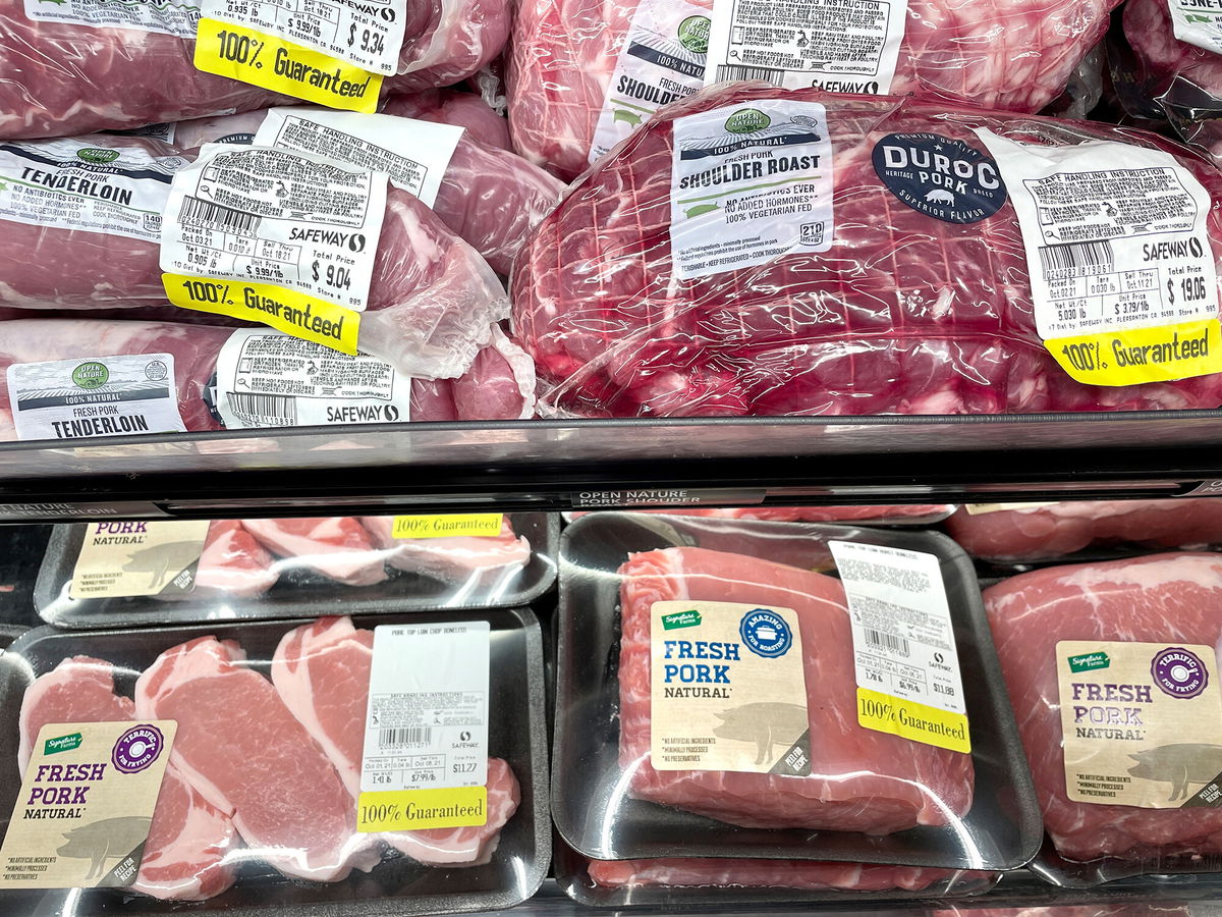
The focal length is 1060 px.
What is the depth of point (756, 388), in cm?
38.4
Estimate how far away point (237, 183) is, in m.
0.392
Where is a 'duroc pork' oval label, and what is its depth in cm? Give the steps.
Location: (940, 176)
Edge pixels: (874, 151), (1004, 202)
Apparent span = √((1004 - 874)² + (202 - 151)²) = 140 px
Actual span ≈ 5.1 cm
Depth = focal length · actual span / apparent span = 1060 · 5.1 / 140 = 38.6 cm
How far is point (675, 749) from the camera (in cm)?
44.3
